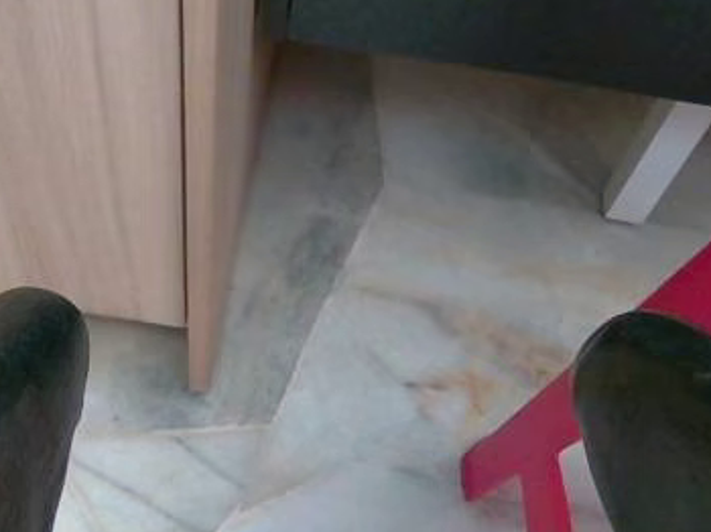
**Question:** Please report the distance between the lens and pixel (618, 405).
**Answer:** ~9.5 centimeters.

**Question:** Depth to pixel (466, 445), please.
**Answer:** ~66.9 centimeters.

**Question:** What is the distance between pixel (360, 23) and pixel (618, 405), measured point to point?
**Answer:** ~50.7 centimeters.

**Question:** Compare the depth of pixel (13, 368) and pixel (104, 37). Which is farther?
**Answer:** Pixel (104, 37).

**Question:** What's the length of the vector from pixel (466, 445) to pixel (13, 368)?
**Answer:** ~62.0 centimeters.

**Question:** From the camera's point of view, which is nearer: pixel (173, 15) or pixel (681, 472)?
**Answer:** Pixel (681, 472).

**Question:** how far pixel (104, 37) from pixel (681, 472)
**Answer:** ~35.9 centimeters.

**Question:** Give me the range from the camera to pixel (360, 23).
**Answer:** ~56.8 centimeters.

